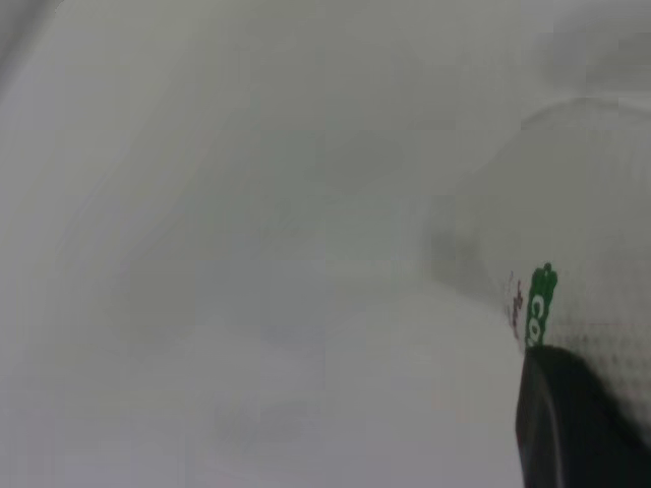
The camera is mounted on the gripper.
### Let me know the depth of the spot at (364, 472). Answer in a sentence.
The z-distance from the camera to the spot at (364, 472) is 0.275m.

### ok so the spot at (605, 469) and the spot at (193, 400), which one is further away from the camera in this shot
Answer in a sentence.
Comparing the spot at (605, 469) with the spot at (193, 400), the object at greater depth is the spot at (193, 400).

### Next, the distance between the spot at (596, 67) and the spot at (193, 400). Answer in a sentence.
The actual distance between the spot at (596, 67) and the spot at (193, 400) is close to 0.226m.

